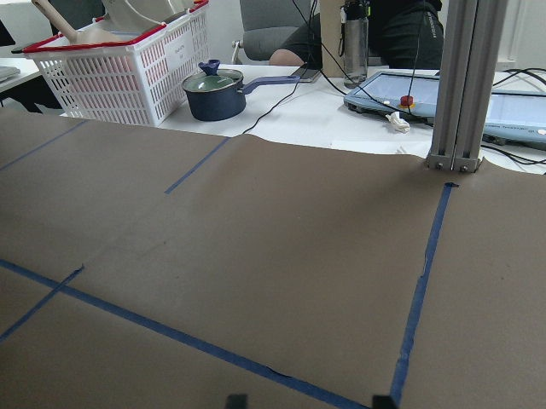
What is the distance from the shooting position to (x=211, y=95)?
103.9 cm

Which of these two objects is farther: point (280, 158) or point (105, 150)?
point (105, 150)

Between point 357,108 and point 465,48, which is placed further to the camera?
point 357,108

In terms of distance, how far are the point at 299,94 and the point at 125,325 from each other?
897 millimetres

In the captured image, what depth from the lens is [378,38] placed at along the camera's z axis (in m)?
1.459

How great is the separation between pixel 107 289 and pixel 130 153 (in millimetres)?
360

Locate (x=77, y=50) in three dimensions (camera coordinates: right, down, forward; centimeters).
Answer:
(-48.3, -37.5, 96.6)

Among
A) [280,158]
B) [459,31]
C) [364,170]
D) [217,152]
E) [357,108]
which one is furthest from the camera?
[357,108]

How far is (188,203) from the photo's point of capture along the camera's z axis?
59.9 cm

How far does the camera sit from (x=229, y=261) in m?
0.485

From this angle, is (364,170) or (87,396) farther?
(364,170)

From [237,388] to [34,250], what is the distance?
0.382 metres

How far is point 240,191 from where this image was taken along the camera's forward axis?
608 mm

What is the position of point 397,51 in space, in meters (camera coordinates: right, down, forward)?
(0.432, -0.530, 1.375)

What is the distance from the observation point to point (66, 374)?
38.7 centimetres

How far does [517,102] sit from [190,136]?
2.360 ft

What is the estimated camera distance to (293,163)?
652 mm

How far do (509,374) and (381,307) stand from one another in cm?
12.0

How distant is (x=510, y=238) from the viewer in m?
0.454

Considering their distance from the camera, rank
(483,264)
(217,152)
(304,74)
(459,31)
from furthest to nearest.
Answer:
(304,74), (217,152), (459,31), (483,264)

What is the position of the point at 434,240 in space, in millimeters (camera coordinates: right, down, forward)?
(190, 44, 467)

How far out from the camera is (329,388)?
13.44 inches

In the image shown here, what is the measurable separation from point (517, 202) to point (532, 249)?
3.39 inches
